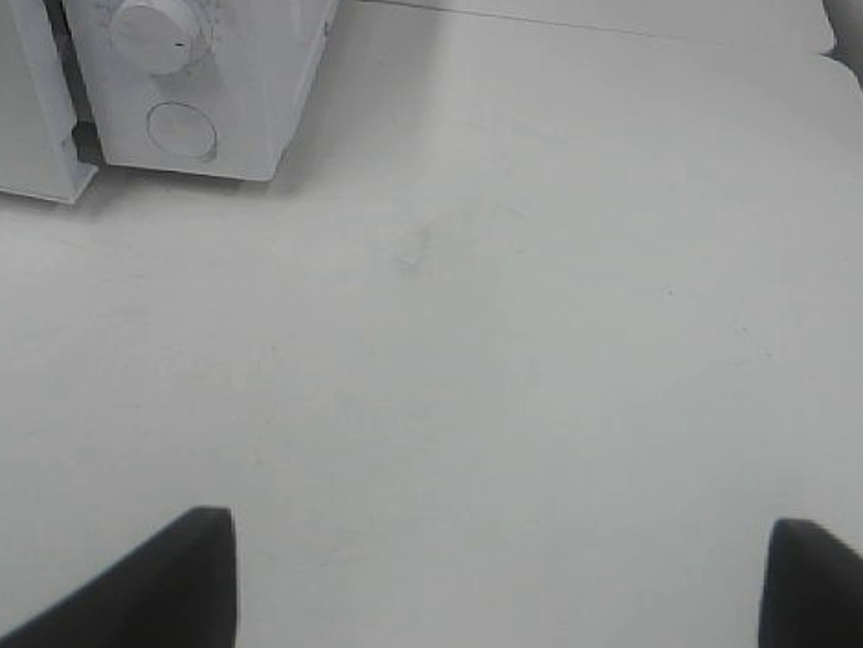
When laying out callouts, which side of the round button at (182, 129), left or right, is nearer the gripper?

right

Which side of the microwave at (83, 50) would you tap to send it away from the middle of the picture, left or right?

right

